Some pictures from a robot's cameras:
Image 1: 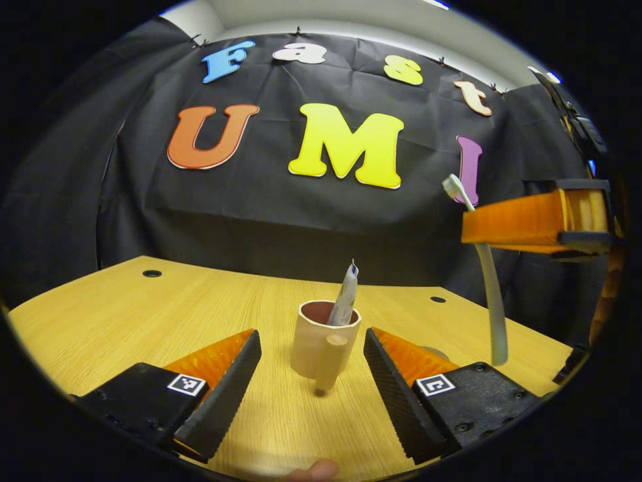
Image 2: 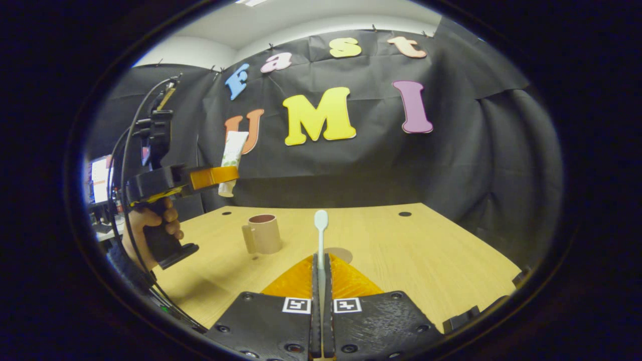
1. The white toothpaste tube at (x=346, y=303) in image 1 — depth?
Around 21.2 cm
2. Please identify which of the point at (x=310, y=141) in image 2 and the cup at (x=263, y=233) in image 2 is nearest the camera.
The cup at (x=263, y=233) in image 2
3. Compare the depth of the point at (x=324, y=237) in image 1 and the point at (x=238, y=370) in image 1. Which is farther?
The point at (x=324, y=237) in image 1
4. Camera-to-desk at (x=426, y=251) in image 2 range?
Around 30.4 cm
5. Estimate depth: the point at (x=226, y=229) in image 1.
Around 56.4 cm
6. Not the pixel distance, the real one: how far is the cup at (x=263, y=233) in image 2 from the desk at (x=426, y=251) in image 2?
Around 41.1 cm
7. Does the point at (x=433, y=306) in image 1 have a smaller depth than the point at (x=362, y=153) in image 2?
Yes
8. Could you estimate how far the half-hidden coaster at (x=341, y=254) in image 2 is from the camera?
Around 36.0 cm
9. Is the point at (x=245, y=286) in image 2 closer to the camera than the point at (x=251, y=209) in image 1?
Yes
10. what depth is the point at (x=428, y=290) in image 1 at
Around 63.0 cm
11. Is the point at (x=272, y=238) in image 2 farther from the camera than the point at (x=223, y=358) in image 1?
Yes
